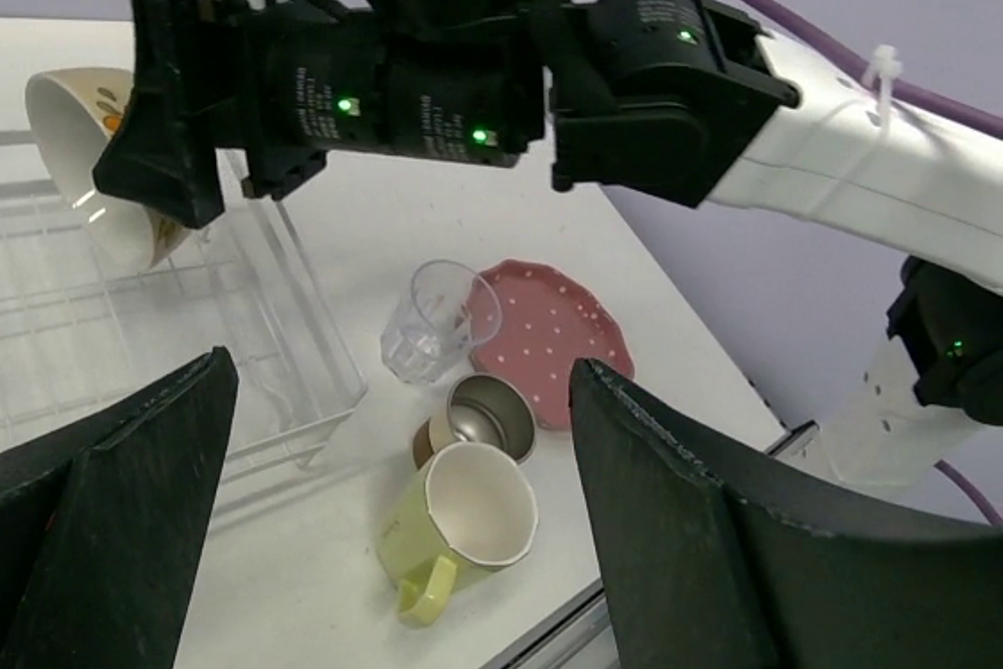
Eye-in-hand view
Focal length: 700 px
How far away from the viewer does the pink white-dotted plate sit?

738 mm

How far away from the viewer does the small steel cup at pixel x=485, y=410 sit?

581 mm

How far away from the viewer does the mug at pixel x=463, y=521 sit?

490 mm

How far is it from the small steel cup at pixel x=485, y=410 over to the pink white-dotted plate at pixel x=556, y=324?

190 mm

